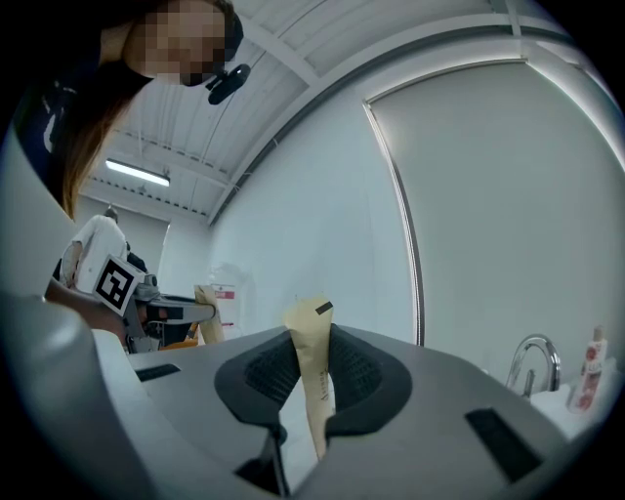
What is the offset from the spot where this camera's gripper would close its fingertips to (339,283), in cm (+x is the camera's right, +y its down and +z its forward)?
(10.4, 7.0, 44.6)

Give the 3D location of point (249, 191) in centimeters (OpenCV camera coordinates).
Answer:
(-88.6, -82.2, 185.5)

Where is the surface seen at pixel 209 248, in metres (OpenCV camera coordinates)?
(-2.788, -0.082, 3.463)

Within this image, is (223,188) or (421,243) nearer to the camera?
(421,243)

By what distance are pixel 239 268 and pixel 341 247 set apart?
968 mm

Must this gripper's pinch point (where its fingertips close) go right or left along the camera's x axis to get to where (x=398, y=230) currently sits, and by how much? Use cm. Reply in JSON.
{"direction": "right", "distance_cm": 28.5}

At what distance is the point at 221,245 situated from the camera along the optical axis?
2315 mm

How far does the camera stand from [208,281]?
3.439 ft

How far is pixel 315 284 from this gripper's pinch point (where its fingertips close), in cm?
53.9

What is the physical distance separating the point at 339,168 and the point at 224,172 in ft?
8.159

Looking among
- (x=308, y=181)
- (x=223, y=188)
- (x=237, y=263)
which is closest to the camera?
(x=308, y=181)

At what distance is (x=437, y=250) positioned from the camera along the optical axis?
1.668 feet

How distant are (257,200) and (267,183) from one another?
0.217 m

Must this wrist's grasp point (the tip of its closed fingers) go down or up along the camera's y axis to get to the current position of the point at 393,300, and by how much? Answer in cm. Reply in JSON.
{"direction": "down", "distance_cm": 9.4}

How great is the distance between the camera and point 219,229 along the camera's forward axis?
9.433 feet

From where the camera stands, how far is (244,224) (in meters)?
1.597

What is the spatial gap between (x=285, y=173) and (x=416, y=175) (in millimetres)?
985

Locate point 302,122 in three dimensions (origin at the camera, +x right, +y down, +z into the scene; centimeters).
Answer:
(-12.8, -141.3, 130.9)

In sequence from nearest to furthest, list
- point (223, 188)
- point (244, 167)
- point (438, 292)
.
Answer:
point (438, 292) < point (244, 167) < point (223, 188)

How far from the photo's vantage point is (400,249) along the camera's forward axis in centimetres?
42.6

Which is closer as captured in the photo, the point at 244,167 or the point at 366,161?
the point at 366,161

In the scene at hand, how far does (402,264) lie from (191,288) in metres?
4.683

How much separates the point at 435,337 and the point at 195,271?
477.2cm

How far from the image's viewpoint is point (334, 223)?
64.9 centimetres

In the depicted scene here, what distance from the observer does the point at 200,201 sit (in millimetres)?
3002

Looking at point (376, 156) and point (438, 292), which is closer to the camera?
point (438, 292)

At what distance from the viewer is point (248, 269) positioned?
1210mm
